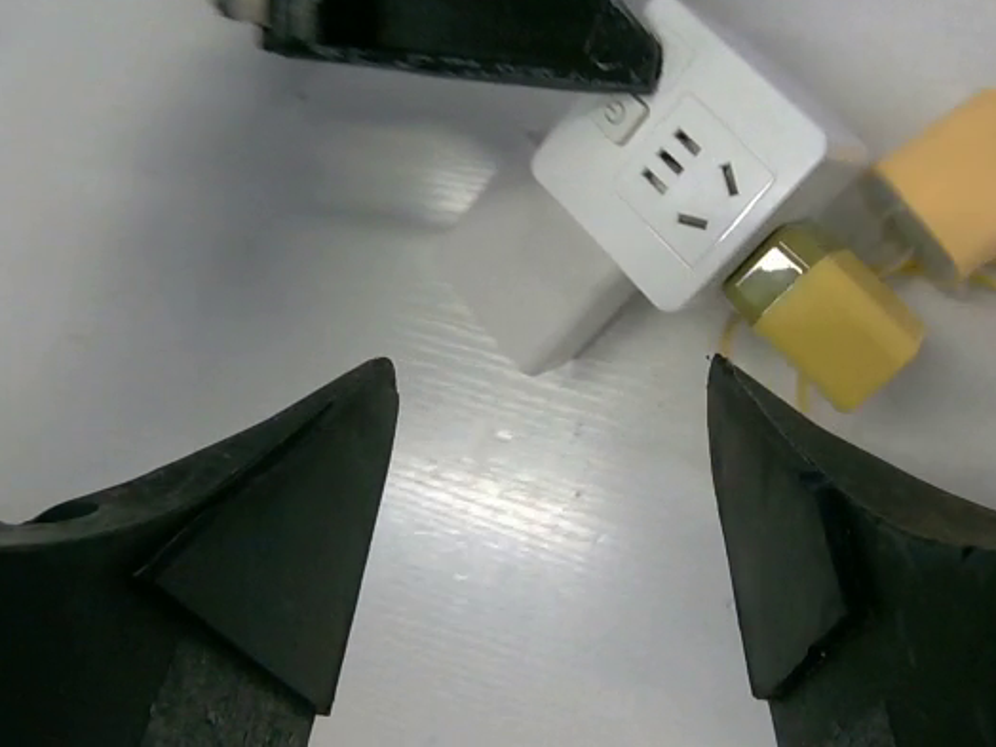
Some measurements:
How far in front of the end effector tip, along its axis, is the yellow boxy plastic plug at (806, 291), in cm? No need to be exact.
Roughly 3 cm.

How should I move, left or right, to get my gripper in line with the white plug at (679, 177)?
Right.

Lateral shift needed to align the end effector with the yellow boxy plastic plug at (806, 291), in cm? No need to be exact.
Right 6 cm.

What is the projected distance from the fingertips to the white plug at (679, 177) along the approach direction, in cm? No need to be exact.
Roughly 5 cm.

